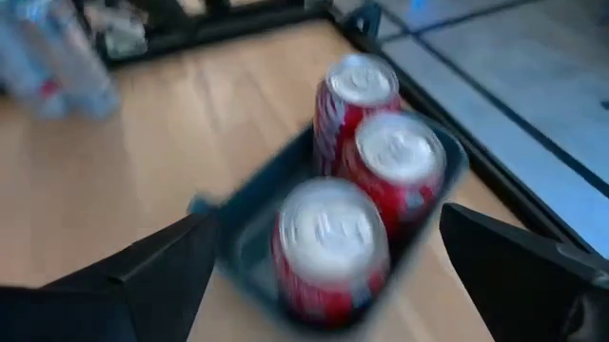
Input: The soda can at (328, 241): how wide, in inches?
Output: Around 2.4 inches, I'd say.
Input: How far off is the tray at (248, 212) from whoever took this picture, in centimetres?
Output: It's 28.6 centimetres away.
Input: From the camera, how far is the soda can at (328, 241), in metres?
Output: Maybe 0.156 metres.
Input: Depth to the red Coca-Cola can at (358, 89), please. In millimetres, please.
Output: I'd estimate 226 millimetres.
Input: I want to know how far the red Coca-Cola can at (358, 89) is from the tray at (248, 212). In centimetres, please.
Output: approx 14.6 centimetres
